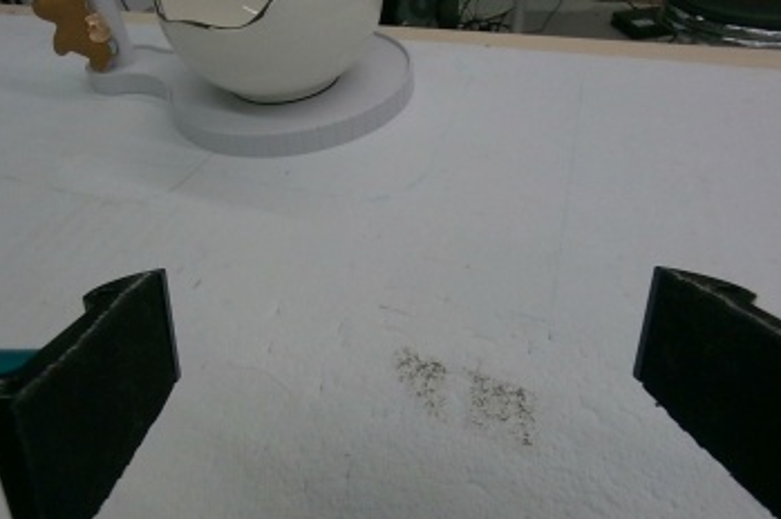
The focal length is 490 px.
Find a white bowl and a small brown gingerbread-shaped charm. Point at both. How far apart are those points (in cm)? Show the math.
White bowl: pixel (271, 50), depth ≈ 25.4 cm
Small brown gingerbread-shaped charm: pixel (81, 34), depth ≈ 34.1 cm
Offset across the image ≈ 15.8 cm
Depth offset = 34.1 - 25.4 = 8.7 cm
Straight-line distance = √(offset across the image² + depth offset²) = √(15.8² + 8.7²) = 18.0 cm
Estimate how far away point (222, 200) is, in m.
0.261
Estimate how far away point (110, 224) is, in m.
0.256
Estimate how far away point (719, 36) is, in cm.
83.7
